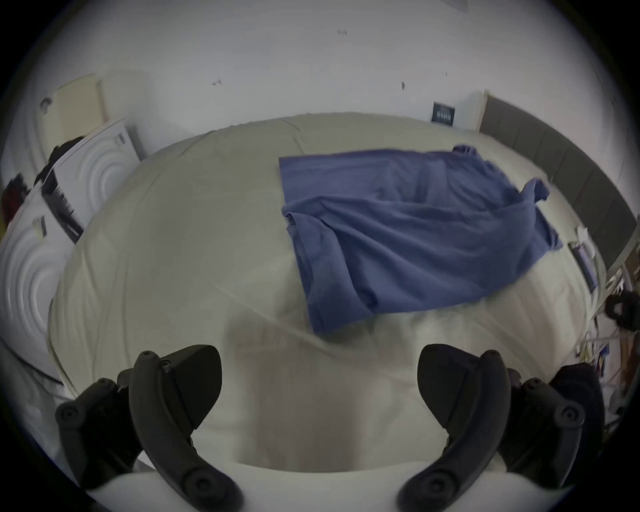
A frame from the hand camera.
what is distance of the surface at (458, 223) to the camera
Tell me briefly. Its depth is about 21.1 cm.
how far the surface at (458, 223) from the surface at (289, 295)
Tell me briefly. Roughly 23.4 cm in a straight line.
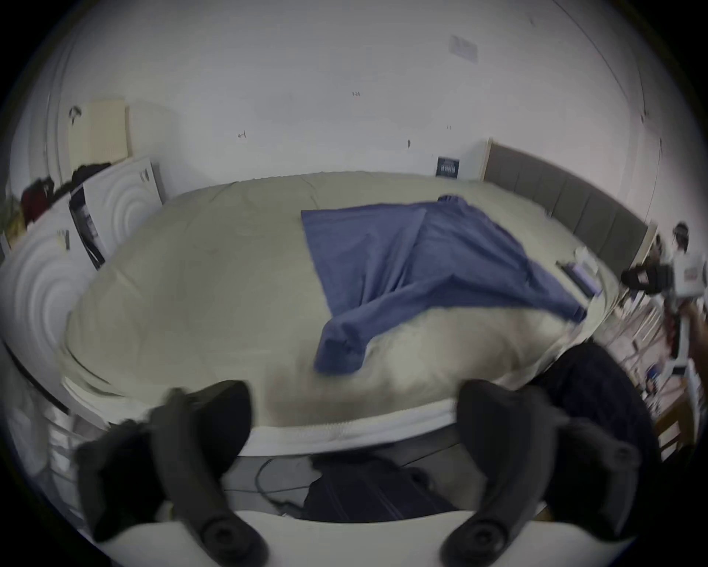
what is distance of the surface at (309, 450) to the camera
Tell me briefly. Its depth is about 20.4 cm.
how far the surface at (243, 164) from the surface at (291, 198)
Tell me briefly. Roughly 64.9 cm in a straight line.
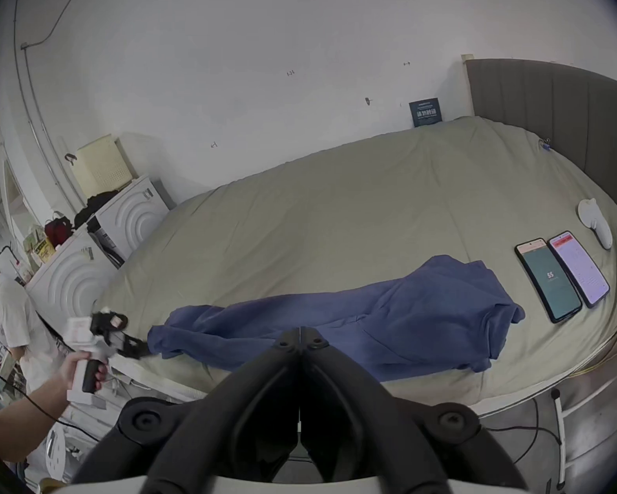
what is distance of the surface at (150, 214) to the camera
Tell me briefly. Its depth is about 132.5 cm.
how far the surface at (287, 66) from the surface at (150, 214)
Tell me briefly. Roughly 132.5 cm in a straight line.
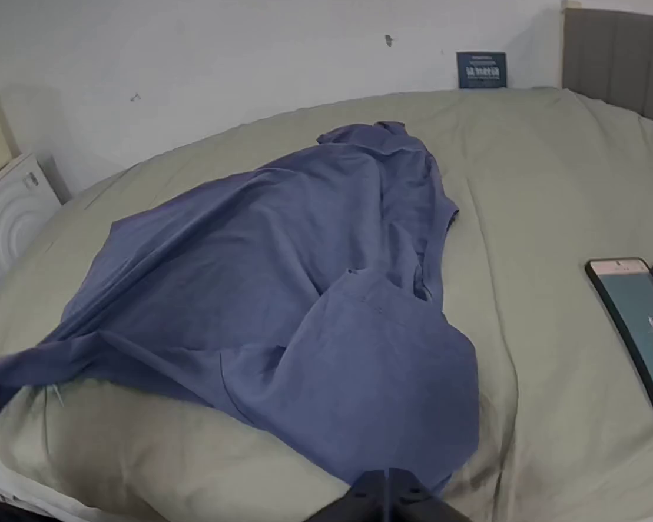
what is distance of the surface at (121, 290) to the camera
Tell me briefly. Its depth is about 39.6 cm.
how far the surface at (491, 268) from the surface at (121, 290)
Tell me briefly. Roughly 44.0 cm in a straight line.
